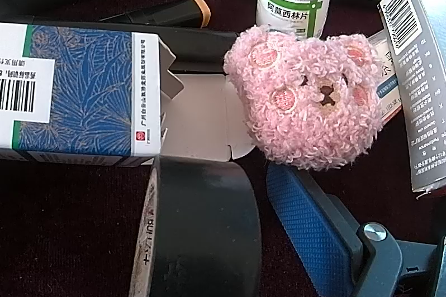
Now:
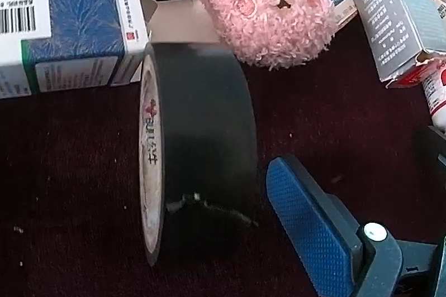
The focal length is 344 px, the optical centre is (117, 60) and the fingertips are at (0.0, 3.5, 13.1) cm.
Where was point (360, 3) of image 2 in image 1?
[406, 97]
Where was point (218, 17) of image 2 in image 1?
[250, 107]
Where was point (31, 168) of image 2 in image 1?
[19, 240]
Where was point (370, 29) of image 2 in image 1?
[412, 131]
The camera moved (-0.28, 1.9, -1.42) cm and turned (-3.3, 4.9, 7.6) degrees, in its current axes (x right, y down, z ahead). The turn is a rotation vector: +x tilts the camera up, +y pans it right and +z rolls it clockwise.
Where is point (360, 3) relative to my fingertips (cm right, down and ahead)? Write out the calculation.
In image 1: (406, 97)
Lens distortion: too large to triangulate
Depth by eye: about 12.5 cm
Right of the camera: about 11.0 cm
Down from the camera: about -2.6 cm
From the fingertips = (right, down, depth) - fingertips = (11.0, -2.6, 12.5) - (0.0, 3.5, 13.1) = (11.0, -6.1, -0.6) cm
Between the fingers? no
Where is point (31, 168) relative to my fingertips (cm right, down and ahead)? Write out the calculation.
In image 1: (19, 240)
Lens distortion: too large to triangulate
Depth by eye: about 11.1 cm
Right of the camera: about -2.9 cm
Down from the camera: about 3.7 cm
From the fingertips = (right, down, depth) - fingertips = (-2.9, 3.7, 11.1) - (0.0, 3.5, 13.1) = (-2.9, 0.2, -2.0) cm
Between the fingers? maybe
